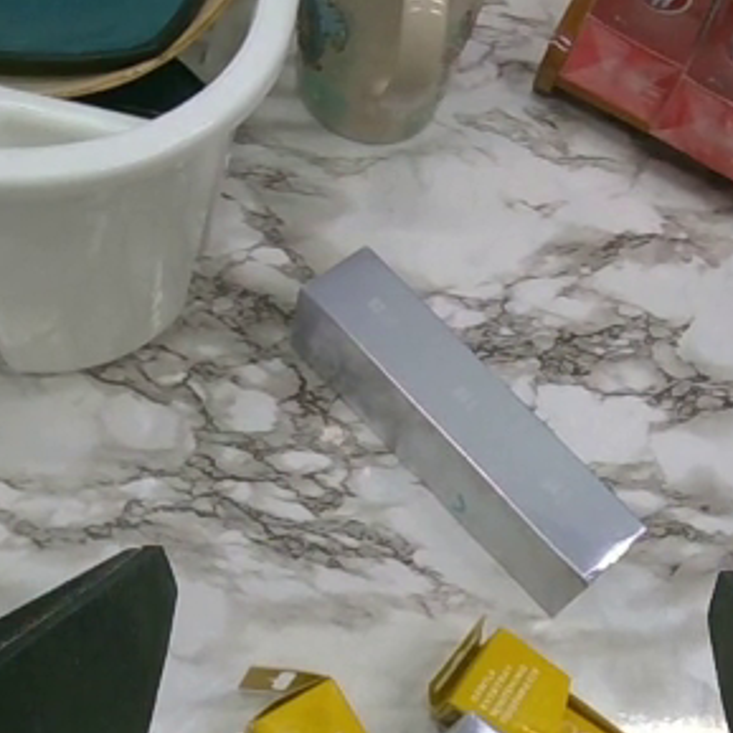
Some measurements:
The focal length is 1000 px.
Planning a pinch grasp on the silver box at <508, 480>: how wide is it? 56 millimeters
Checking: how far is the yellow toothpaste at <498, 678> from my camera right now? 368 millimeters
how long the silver box at <508, 480> is? 166 millimeters
What's the camera depth reading for the silver box at <508, 480>? 394 millimeters
Could you tell me how far apart the yellow toothpaste at <498, 678> and the silver box at <508, 480> really are? 78 millimeters
